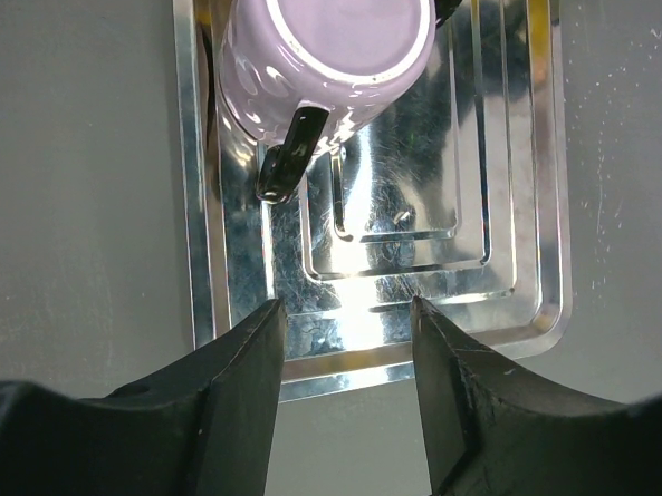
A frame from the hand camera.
Input: Estimate the distance that separates the spot at pixel (303, 250) and the spot at pixel (114, 91). (in inches) Format: JSON
Output: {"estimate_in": 5.0}
Input: How far into the scene is the spot at pixel (478, 196), counting from the camera? (in inches) Format: JSON
Output: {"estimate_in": 11.6}
Input: How far apart, point to point, are the spot at pixel (380, 66) and the spot at pixel (406, 404)? (in inches) Format: JSON
Output: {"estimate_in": 8.0}
Input: Which one's nearer, the spot at pixel (114, 91) or the spot at pixel (380, 66)? Format: JSON
Output: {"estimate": "spot at pixel (380, 66)"}
Input: What is the depth value of the spot at pixel (303, 250)? (in inches) Format: JSON
Output: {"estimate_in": 10.0}
Input: How far is the spot at pixel (502, 307) from where the picture was taken? (in inches) Format: JSON
Output: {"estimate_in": 11.8}
Input: what depth is the spot at pixel (566, 390) at
(in inches) Format: JSON
Output: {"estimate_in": 2.9}
